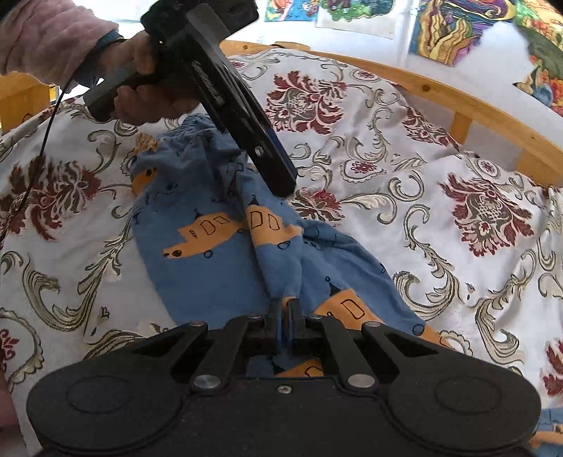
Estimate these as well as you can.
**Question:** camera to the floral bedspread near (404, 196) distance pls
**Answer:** 12.0 inches

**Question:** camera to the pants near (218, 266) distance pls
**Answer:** 7.5 inches

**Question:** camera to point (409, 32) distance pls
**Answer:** 18.3 inches

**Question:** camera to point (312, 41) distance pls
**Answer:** 25.5 inches

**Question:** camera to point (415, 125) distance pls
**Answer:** 17.7 inches

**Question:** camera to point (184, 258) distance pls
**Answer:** 7.6 inches

